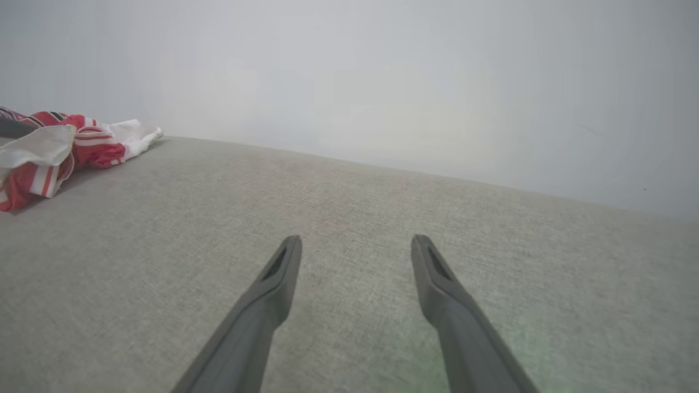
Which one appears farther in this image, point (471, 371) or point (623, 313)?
point (623, 313)

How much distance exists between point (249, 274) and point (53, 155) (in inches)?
10.27

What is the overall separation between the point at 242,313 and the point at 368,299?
0.304ft

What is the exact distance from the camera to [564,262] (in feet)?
0.557

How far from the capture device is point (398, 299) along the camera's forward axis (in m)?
0.155

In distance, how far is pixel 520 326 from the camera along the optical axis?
0.447ft

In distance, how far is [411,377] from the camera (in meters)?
0.120

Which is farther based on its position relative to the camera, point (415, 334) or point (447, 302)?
point (415, 334)

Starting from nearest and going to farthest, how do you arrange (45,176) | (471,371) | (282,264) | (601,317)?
(471,371)
(282,264)
(601,317)
(45,176)

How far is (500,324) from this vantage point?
138 millimetres

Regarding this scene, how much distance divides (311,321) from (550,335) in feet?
0.401

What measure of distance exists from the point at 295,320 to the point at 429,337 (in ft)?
0.234

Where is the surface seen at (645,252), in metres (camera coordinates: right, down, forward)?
(0.202, 0.038, 0.174)

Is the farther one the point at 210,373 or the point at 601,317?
the point at 601,317

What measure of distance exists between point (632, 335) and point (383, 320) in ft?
0.409

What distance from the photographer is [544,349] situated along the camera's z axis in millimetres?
126

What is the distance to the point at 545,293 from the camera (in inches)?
5.97

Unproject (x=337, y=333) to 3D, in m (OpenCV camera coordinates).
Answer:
(-0.006, 0.072, 0.140)

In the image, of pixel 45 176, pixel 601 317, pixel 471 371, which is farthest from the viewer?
pixel 45 176

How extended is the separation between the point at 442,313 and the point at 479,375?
0.020m

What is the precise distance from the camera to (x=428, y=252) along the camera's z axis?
9.3 centimetres

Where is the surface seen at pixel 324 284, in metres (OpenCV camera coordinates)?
(-0.014, 0.055, 0.167)

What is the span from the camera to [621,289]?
15.0 cm
